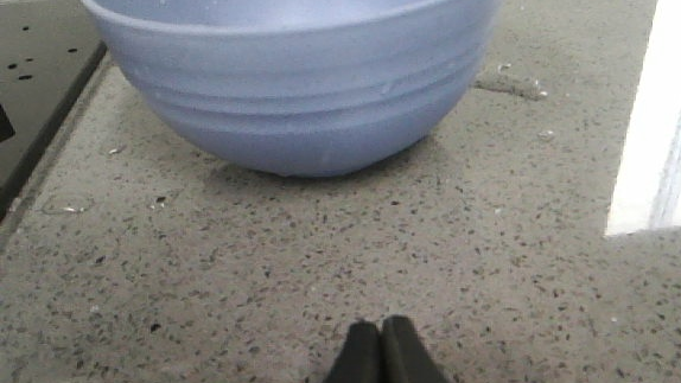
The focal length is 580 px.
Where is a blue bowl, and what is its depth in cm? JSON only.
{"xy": [297, 39], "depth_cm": 15.2}
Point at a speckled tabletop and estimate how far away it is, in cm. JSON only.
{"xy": [570, 287], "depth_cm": 17.4}
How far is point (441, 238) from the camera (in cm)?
19.4
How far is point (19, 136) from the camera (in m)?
0.25
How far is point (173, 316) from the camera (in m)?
0.17
